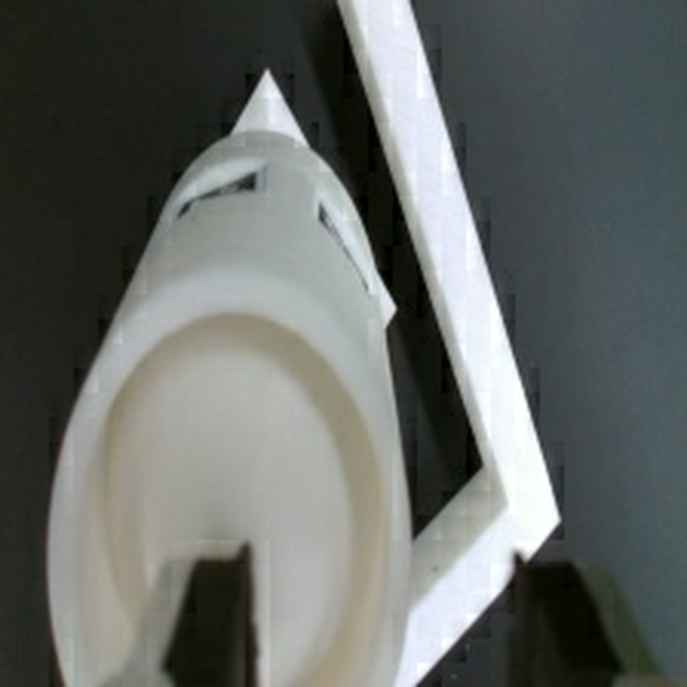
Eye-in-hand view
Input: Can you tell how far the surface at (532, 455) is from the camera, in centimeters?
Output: It's about 22.5 centimeters away.
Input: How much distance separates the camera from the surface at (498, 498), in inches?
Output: Its depth is about 9.1 inches.
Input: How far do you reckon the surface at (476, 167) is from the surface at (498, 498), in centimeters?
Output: Somewhere around 9.0 centimeters.
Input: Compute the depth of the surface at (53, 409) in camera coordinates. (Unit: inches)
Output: About 8.8 inches from the camera.
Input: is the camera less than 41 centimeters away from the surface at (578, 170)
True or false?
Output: true
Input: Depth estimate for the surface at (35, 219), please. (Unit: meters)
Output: Somewhere near 0.213 meters.
